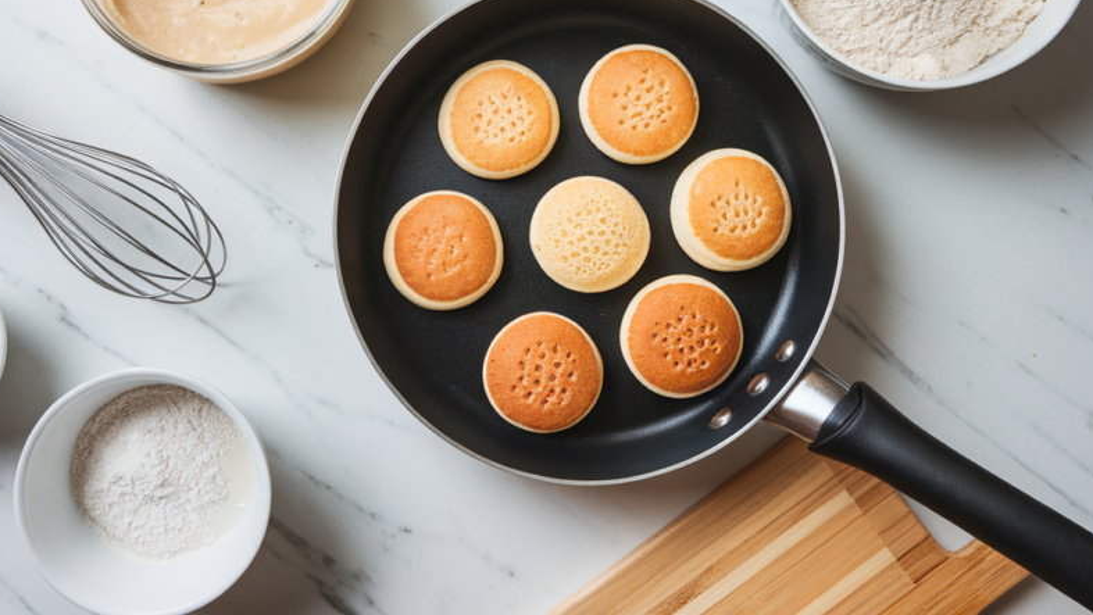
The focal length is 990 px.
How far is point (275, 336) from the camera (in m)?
0.50
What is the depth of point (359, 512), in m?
0.49
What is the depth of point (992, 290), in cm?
49.1
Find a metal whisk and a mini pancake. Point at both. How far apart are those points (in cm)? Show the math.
Metal whisk: pixel (40, 167), depth ≈ 49.5 cm
Mini pancake: pixel (499, 120), depth ≈ 47.4 cm
Gap in the image plane ≈ 22.9 cm
Depth gap = 49.5 - 47.4 = 2.1 cm
Straight-line distance = √(gap in the image plane² + depth gap²) = √(22.9² + 2.1²) = 23.0 cm
